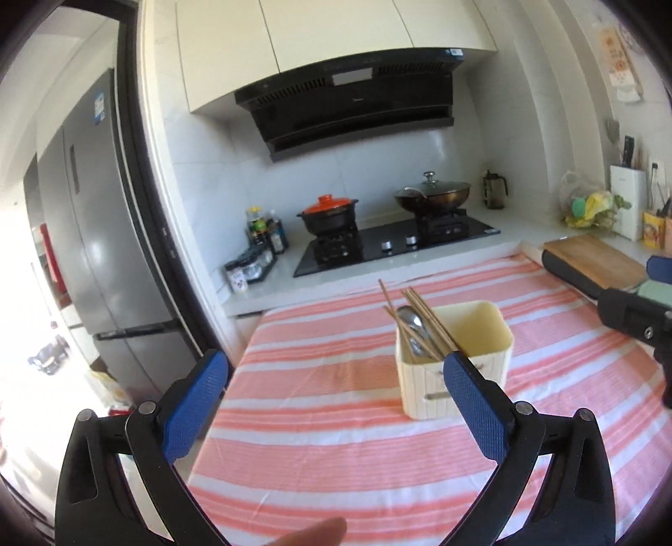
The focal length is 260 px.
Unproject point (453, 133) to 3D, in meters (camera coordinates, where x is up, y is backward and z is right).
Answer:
(0.733, -1.064, 0.606)

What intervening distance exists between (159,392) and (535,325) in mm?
1507

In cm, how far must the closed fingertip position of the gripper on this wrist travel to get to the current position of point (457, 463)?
29.4

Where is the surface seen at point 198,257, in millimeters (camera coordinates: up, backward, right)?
(67, -747, -429)

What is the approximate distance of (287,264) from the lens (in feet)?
3.403

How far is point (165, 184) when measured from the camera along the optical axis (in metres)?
0.612

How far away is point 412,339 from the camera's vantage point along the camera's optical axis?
1.242ft

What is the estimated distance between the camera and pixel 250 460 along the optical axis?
0.329m

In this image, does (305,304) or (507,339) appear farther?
(305,304)

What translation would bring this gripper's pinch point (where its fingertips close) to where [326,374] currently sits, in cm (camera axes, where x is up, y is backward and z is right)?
(-15.7, -35.9, -1.4)

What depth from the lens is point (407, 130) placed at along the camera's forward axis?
102.1cm

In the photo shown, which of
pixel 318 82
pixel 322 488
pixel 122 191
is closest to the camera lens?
pixel 322 488

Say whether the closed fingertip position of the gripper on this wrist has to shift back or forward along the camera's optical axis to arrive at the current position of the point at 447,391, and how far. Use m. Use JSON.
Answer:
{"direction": "forward", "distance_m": 0.172}

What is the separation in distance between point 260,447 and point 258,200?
1.154m

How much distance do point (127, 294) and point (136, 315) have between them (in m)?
0.095

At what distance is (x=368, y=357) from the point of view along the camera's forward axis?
19.93 inches

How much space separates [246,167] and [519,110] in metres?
1.295

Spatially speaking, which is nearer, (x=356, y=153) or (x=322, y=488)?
(x=322, y=488)

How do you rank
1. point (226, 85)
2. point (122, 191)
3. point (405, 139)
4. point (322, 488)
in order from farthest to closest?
point (405, 139)
point (226, 85)
point (122, 191)
point (322, 488)

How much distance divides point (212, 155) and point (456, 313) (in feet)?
3.465

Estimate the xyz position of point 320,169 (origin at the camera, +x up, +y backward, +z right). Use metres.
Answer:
(0.528, -1.188, -0.065)

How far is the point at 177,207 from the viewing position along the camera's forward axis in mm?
663

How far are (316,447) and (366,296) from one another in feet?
1.537

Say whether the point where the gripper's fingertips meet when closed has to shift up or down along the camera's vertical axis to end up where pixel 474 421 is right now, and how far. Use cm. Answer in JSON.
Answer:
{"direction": "down", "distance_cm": 1.8}

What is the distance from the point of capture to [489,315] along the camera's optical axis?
1.152 ft

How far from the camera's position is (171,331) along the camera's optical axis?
826 millimetres

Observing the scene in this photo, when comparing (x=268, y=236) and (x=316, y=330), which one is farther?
(x=268, y=236)
